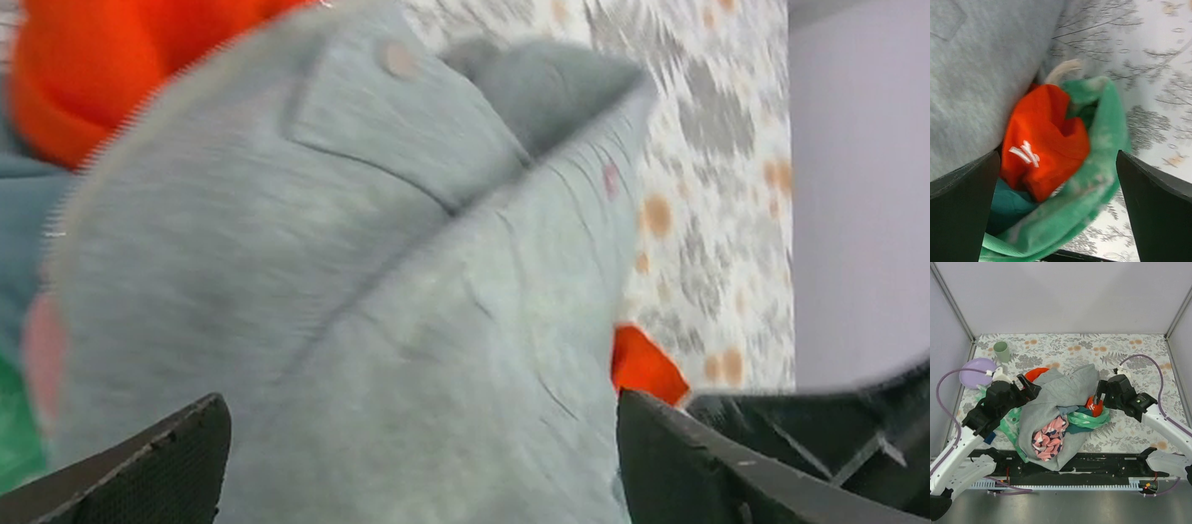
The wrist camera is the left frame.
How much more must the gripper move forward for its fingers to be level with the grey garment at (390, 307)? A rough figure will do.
5 centimetres.
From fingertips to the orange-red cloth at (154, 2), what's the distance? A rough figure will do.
19 centimetres.
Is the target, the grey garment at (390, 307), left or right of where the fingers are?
Left.
